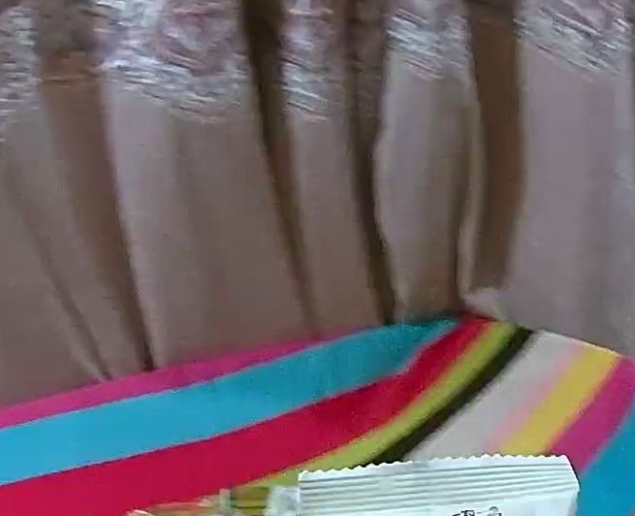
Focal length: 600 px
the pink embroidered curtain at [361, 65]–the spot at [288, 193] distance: 17.3 centimetres
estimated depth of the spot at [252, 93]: 63.3 centimetres
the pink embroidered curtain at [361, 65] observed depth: 68.4 centimetres
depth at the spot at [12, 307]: 61.8 centimetres
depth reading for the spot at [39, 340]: 64.1 centimetres
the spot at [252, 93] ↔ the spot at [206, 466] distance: 41.4 centimetres
